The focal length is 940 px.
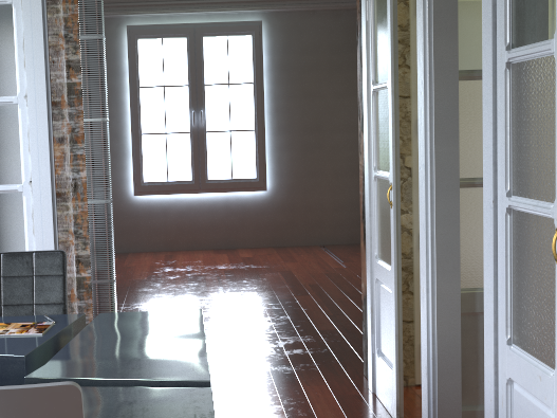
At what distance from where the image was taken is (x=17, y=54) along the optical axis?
4470mm

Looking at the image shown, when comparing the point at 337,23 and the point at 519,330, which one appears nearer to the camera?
the point at 519,330

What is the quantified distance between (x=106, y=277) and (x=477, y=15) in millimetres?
2105

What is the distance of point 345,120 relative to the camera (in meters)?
11.3

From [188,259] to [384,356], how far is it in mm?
5753

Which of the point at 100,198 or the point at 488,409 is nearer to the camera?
the point at 488,409

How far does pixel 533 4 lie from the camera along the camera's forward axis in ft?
8.73

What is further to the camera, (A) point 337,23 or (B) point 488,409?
(A) point 337,23

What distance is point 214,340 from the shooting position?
6.33 meters

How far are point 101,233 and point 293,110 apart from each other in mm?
6864

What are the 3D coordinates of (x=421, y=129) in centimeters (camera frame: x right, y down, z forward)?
(57, -32, 380)

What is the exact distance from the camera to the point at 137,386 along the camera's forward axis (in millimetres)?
2848

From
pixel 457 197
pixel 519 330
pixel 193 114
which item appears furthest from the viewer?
pixel 193 114

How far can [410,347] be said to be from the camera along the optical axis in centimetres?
513

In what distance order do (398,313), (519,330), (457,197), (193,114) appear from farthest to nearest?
(193,114) → (398,313) → (457,197) → (519,330)

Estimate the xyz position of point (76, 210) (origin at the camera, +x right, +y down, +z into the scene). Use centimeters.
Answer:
(-99, 0, 455)

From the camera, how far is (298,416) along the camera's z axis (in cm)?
462

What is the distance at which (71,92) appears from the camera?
4499 mm

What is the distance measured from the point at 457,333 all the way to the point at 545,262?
1234 mm

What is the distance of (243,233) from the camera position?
443 inches

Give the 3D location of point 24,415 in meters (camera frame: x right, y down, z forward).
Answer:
(-0.51, 0.41, 1.84)

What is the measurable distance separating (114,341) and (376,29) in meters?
2.19

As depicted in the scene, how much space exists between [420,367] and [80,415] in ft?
11.4
